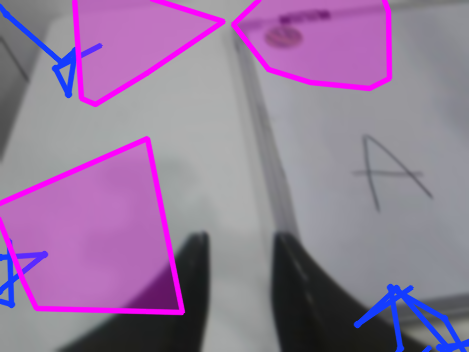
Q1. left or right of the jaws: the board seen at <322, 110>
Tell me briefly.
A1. Right, judging by the image.

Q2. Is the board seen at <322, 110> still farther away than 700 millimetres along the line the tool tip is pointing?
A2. No

